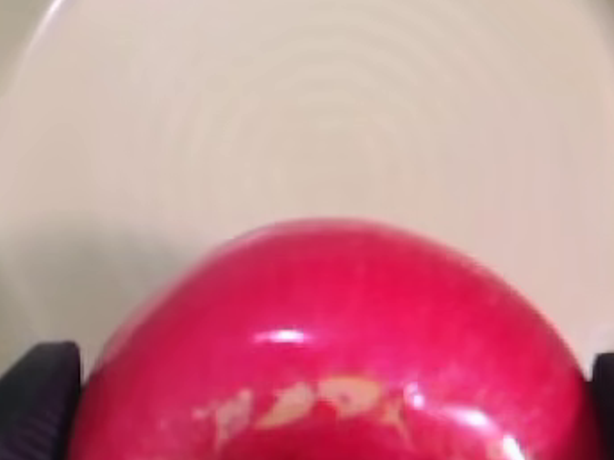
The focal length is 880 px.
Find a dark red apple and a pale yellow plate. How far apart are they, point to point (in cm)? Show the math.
Dark red apple: at (341, 423), depth ≈ 9.1 cm
Pale yellow plate: at (290, 8), depth ≈ 21.8 cm
Gap in the image plane ≈ 6.7 cm
Depth gap = 21.8 - 9.1 = 12.7 cm
Total distance = sqrt(gap in the image plane^2 + depth gap^2) = sqrt(6.7^2 + 12.7^2) = 14.4 cm
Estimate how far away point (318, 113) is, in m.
0.21
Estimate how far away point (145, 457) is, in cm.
9.1
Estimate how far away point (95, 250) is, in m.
0.20
